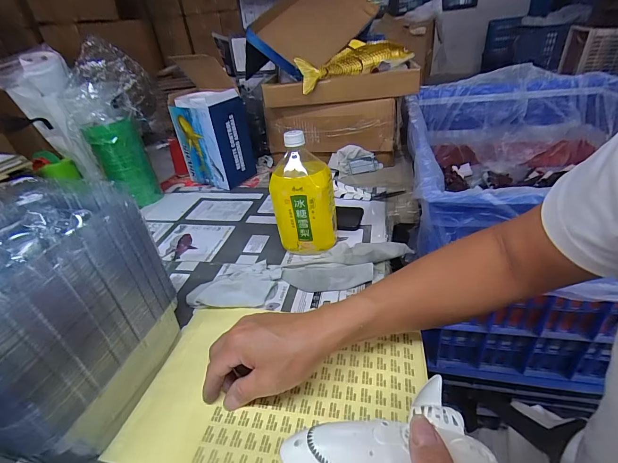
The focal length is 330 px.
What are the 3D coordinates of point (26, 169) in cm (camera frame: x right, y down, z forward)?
(-63.7, -14.0, 73.2)

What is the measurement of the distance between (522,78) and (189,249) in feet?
3.792

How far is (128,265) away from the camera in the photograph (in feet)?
1.110

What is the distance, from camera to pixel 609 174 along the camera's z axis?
0.800 feet

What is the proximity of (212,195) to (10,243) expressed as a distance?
1.641 ft

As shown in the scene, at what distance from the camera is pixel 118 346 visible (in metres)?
0.324

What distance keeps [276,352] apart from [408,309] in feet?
0.474

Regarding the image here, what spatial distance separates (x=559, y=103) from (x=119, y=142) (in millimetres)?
1306

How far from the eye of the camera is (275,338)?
31.8 centimetres

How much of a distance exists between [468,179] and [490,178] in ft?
0.239

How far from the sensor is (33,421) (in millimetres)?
259

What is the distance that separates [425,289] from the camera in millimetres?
347

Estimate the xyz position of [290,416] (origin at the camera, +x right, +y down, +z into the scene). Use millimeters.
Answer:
(-18, 187, 329)

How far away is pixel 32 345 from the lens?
0.245 metres

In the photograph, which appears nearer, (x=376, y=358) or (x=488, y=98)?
(x=376, y=358)

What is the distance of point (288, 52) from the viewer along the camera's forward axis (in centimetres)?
104.0

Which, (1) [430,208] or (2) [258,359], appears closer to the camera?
(2) [258,359]

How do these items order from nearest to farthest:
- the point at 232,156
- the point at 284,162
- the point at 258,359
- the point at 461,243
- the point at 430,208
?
1. the point at 258,359
2. the point at 461,243
3. the point at 430,208
4. the point at 284,162
5. the point at 232,156

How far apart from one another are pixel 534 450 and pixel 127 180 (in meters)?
0.884

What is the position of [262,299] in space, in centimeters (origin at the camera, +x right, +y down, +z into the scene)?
(-6.9, 10.0, 47.6)

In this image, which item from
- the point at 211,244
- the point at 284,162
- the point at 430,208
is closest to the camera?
the point at 430,208

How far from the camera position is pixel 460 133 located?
1.164m
